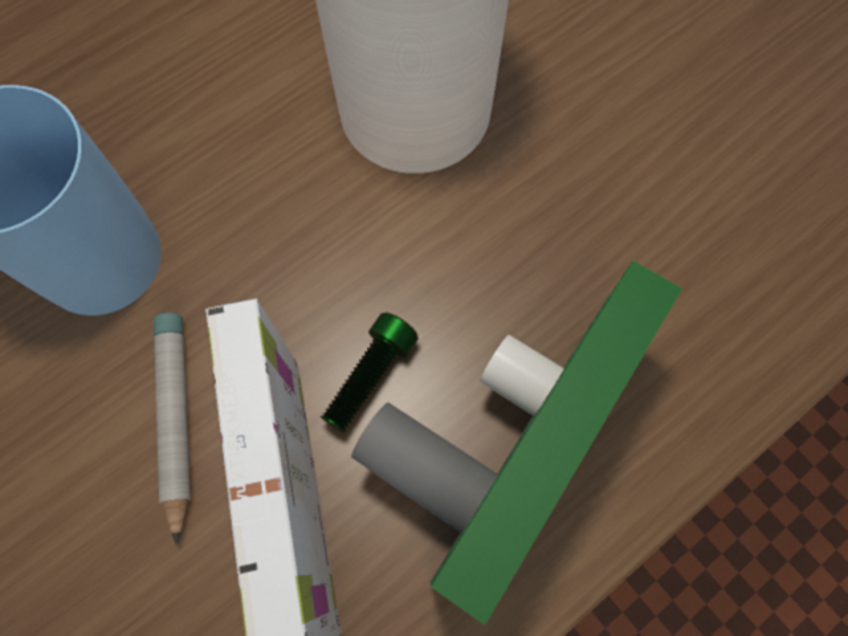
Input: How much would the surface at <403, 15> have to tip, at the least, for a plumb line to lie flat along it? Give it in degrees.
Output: roughly 0 deg
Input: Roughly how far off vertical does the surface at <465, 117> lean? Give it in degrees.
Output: roughly 1 deg
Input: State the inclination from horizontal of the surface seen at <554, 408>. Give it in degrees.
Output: roughly 0 deg
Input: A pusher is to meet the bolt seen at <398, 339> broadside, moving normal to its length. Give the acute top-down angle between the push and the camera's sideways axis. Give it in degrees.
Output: roughly 33 deg
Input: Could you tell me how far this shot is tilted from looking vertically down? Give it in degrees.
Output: roughly 19 deg
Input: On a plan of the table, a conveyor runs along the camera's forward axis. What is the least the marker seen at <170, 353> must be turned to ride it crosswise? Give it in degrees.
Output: roughly 81 deg
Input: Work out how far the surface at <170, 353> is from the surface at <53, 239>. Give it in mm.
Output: roughly 87 millimetres
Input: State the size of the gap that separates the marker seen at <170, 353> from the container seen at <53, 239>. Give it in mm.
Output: roughly 20 millimetres
